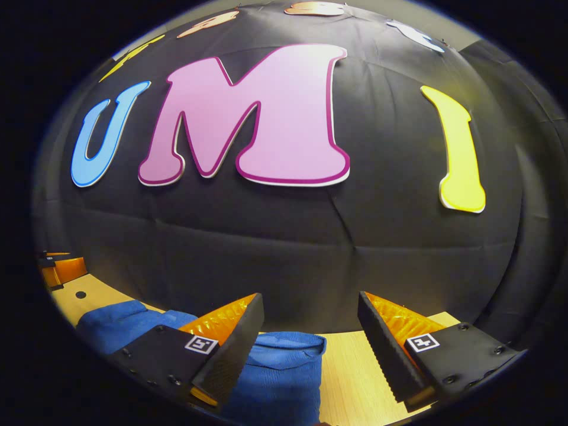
Question: Relative to the camera, is the spot at pixel (x=426, y=306) nearer than the spot at pixel (x=439, y=158)?
1) Yes
2) No
Answer: 2) No

Question: Relative to the camera, is the spot at pixel (x=396, y=205) nearer than the spot at pixel (x=159, y=226)?
1) No
2) Yes
Answer: 2) Yes

Question: Report the point-to-point distance between the spot at pixel (x=396, y=205) and the spot at pixel (x=458, y=139).
1) 10.6 cm
2) 48.3 cm
3) 22.6 cm
Answer: 3) 22.6 cm

Question: The spot at pixel (x=389, y=255) is how far from the camera?
1) 24.8 cm
2) 50.1 cm
Answer: 1) 24.8 cm

Question: What's the depth to the spot at pixel (x=458, y=139)?
1) 21.8 cm
2) 35.0 cm
Answer: 1) 21.8 cm

Question: Quick one: depth of the spot at pixel (x=190, y=110)?
1) 7.4 cm
2) 23.7 cm
3) 4.1 cm
4) 13.2 cm
Answer: 2) 23.7 cm

